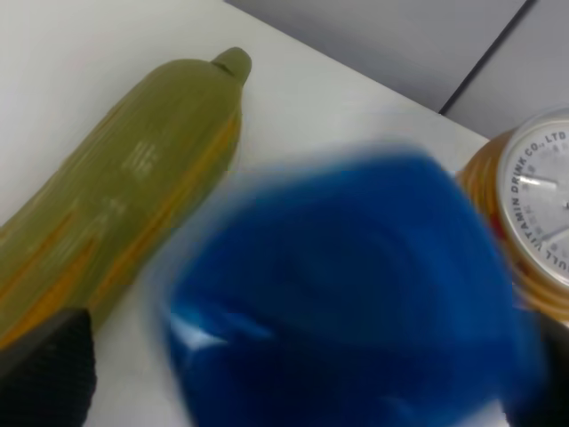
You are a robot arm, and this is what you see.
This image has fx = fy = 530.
**Question:** How far is the surface at <261, 94> from the surface at <22, 89>? A rough figure will do.
**Answer:** Approx. 4 inches

**Question:** What is the direct line distance between the surface at <68, 318> and the surface at <282, 123>? A rough figure will do.
**Answer:** Approx. 6 inches

**Question:** Which one is closer to the lens, the surface at <524, 176> or the surface at <22, 89>, in this image?
**Answer:** The surface at <524, 176>

**Question:** What's the z-distance of the surface at <261, 94> from the camera? A rough figure will do.
**Answer:** Approx. 10 inches

